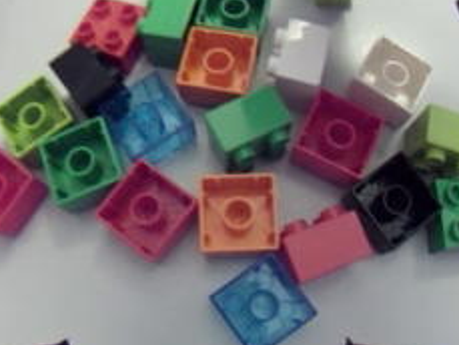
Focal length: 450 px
the orange brick at (239, 197) grip opening: 0.032 metres
the orange brick at (239, 197) camera range: 0.183 metres
